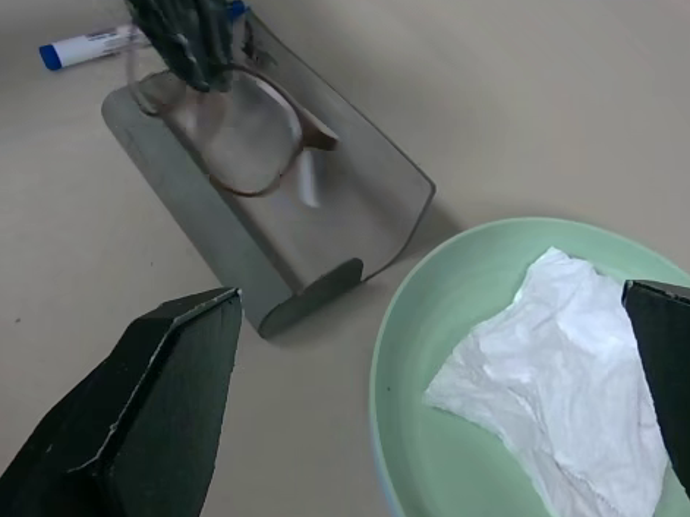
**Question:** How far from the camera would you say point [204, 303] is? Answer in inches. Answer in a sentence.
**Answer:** The distance between the lens and point [204, 303] is 3.5 in.

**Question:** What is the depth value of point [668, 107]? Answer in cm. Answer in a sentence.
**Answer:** Looking through the camera, point [668, 107] is about 39.8 cm away.

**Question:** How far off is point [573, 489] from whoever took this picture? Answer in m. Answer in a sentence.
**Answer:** The z-distance from the camera to point [573, 489] is 0.244 m.

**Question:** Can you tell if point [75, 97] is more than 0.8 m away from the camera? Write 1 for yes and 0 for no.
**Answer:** 0

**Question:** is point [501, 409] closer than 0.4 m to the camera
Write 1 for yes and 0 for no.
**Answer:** 1

